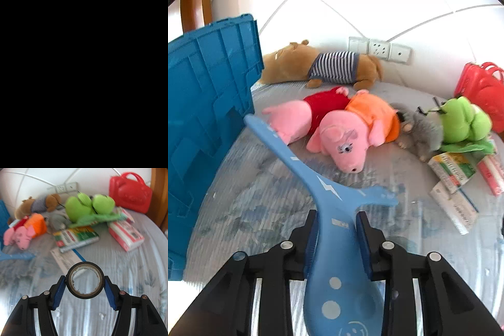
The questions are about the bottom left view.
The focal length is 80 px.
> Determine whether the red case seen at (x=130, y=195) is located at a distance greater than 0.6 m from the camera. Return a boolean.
False
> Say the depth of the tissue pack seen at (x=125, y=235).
Around 0.226 m
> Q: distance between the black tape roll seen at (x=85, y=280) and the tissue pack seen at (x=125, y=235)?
Around 0.184 m
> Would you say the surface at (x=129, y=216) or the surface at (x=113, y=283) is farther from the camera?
The surface at (x=129, y=216)
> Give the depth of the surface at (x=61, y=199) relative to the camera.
Around 0.551 m
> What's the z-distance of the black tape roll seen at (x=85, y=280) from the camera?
Around 0.205 m
